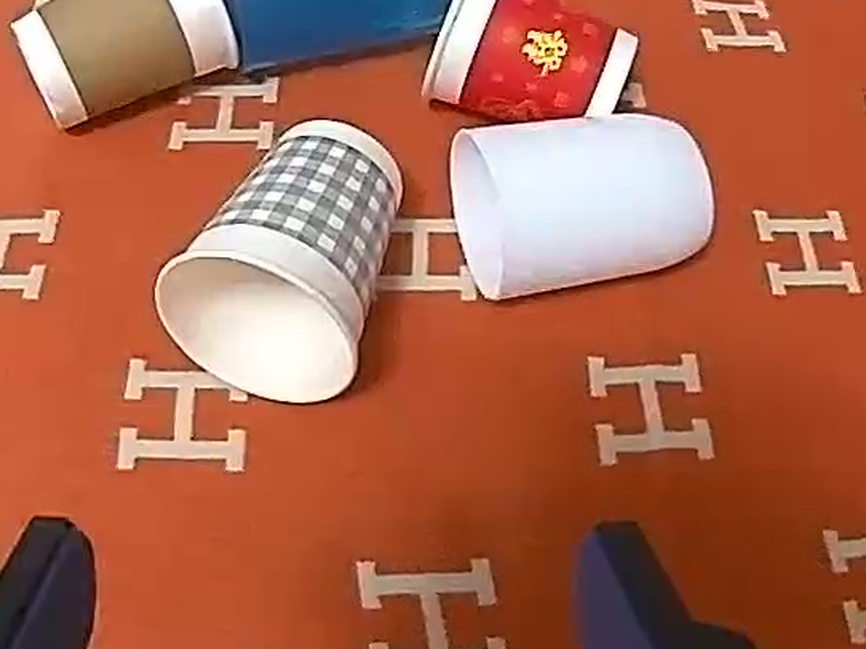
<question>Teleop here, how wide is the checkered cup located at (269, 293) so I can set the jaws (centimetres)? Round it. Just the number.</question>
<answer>6</answer>
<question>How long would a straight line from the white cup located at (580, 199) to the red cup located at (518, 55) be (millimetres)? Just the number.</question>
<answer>79</answer>
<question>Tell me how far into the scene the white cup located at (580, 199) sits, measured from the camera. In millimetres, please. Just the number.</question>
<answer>365</answer>
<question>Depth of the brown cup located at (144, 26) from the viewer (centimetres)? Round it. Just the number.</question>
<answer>42</answer>
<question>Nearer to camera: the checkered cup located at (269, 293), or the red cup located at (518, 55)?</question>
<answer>checkered cup</answer>
